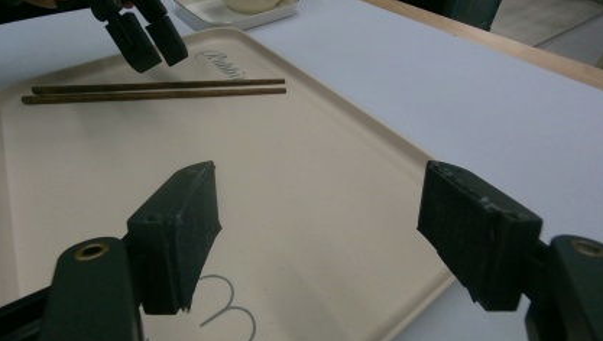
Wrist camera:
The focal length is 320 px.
For point (265, 226) and the chopsticks @ (155, 89), whose distance to the camera is larger? Answer: the chopsticks @ (155, 89)
How far does point (436, 90) lie from the point of view of this shot? (in millimetres) Answer: 315 mm
Out of point (434, 271) and point (43, 162), which one is the farther away? Answer: point (43, 162)
Camera distance of point (440, 74)? (in millimetres) Answer: 336 mm
What is the Euclidean distance between point (43, 162) and the chopsticks @ (155, 89)? (in millimetres) Answer: 116 mm
